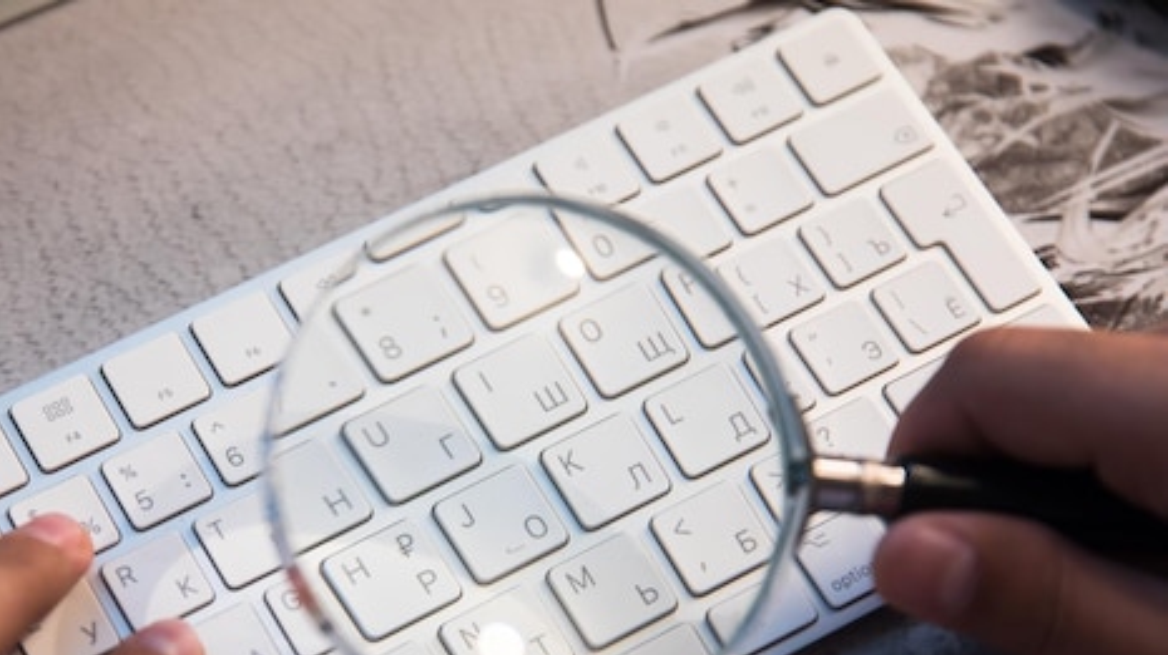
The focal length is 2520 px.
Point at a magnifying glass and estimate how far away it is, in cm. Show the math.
Position in the image: (566, 465)
Edges: (272, 435), (1161, 525)
Apparent size = sqrt((1161 - 272)^2 + (525 - 435)^2) = 894 px
True size: about 16.4 cm
Distance = focal length * true size / apparent size = 2520 * 16.4 / 894 = 46.2 cm
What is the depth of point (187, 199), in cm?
50.7
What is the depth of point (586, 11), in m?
0.521
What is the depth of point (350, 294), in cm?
47.2
